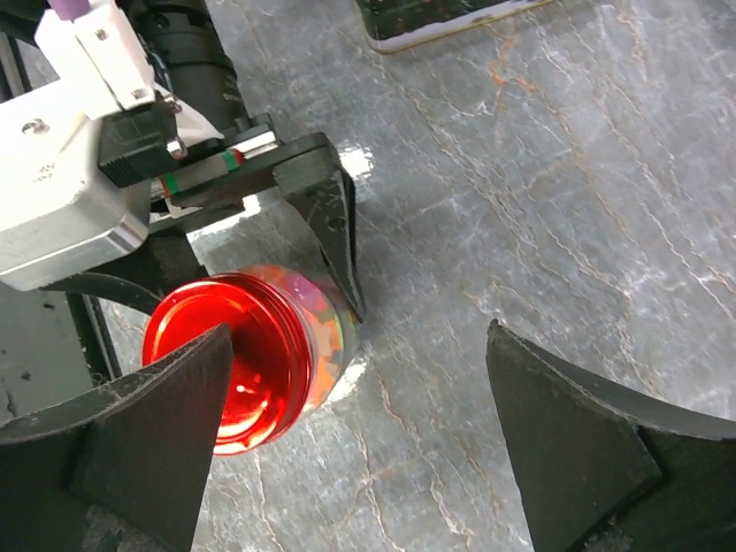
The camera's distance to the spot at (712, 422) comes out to 7.4 centimetres.
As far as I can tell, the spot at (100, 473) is 7.5 centimetres from the camera.
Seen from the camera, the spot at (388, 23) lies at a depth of 25.4 centimetres.
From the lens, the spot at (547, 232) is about 27.6 centimetres away.
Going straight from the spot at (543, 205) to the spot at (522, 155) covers 3.3 centimetres.
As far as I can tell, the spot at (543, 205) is 27.7 centimetres from the camera.
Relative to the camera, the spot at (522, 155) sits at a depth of 27.8 centimetres.
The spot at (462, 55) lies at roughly 28.1 centimetres from the camera.
